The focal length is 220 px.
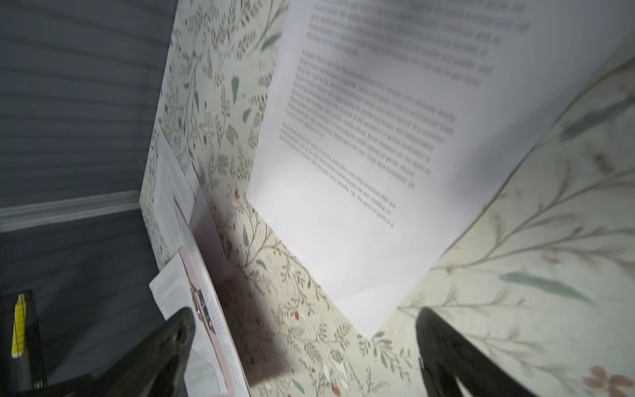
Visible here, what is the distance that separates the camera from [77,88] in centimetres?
44.2

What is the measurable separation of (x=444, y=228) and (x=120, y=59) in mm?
598

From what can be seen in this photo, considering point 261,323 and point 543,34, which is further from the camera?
point 261,323

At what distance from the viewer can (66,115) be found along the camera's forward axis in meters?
0.478

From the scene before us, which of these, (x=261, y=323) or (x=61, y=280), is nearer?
(x=261, y=323)

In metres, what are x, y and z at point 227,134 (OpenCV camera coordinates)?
(-0.113, -0.078, 0.314)

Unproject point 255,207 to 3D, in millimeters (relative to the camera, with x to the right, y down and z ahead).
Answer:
(-67, 18, 293)

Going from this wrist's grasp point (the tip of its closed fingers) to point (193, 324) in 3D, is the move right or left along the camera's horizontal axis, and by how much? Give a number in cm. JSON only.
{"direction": "left", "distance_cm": 4.6}

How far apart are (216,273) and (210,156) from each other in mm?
200

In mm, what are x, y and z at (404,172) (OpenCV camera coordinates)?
(69, -14, 157)

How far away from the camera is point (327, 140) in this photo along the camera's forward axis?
19.7 cm

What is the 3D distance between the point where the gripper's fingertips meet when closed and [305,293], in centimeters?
16.5

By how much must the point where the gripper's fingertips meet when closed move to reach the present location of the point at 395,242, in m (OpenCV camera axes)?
(0.068, -0.016, 0.075)

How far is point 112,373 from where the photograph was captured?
2.39 inches

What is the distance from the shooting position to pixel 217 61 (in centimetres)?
30.1

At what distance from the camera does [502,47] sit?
0.113m

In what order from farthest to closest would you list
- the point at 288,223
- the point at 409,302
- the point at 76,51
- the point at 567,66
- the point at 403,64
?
the point at 76,51, the point at 288,223, the point at 409,302, the point at 403,64, the point at 567,66

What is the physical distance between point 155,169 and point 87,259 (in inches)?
15.64

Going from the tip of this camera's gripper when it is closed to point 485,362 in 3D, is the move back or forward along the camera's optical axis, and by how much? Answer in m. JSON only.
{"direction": "back", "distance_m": 0.029}

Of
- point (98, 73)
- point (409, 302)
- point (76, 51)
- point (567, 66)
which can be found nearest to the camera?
point (567, 66)

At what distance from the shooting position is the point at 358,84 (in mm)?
170

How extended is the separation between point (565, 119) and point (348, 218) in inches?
5.32

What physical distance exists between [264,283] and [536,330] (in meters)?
0.266

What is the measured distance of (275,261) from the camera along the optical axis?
0.281 meters

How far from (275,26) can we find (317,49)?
6.3 centimetres

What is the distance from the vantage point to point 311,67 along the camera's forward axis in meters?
0.197

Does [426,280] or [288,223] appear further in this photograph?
[288,223]
